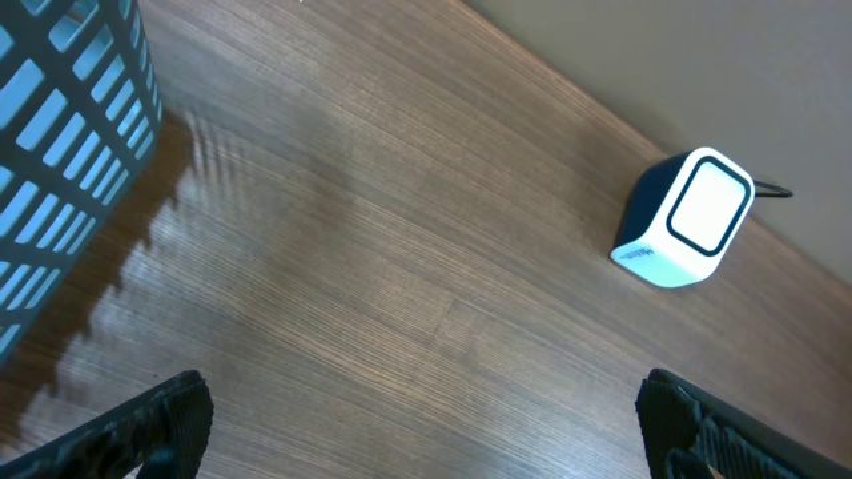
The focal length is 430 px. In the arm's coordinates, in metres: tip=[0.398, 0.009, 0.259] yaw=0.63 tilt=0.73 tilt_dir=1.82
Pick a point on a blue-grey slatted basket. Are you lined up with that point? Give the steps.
Blue-grey slatted basket: pixel (81, 105)
Where the gripper would land if lowered vertically: (318, 347)
Offset right in the picture: about -0.128 m
Offset up in the picture: about 0.115 m
Picture right, in the arm's axes = (cos(yaw), sin(yaw)) = (cos(0.63), sin(0.63)) = (0.808, 0.589)
Picture up, in the arm's axes = (-sin(yaw), cos(yaw)) = (-0.589, 0.808)
Move = offset right * picture right + offset up * picture up = -0.128 * (0.808, 0.589) + 0.115 * (-0.589, 0.808) = (-0.171, 0.018) m
Goal = tip + move = (0.398, 0.009) + (-0.171, 0.018) = (0.227, 0.027) m
Distance to move = sqrt((-0.171)^2 + 0.018^2) = 0.172 m
Lined up (within 0.02 m)? 0.172 >= 0.02, so no
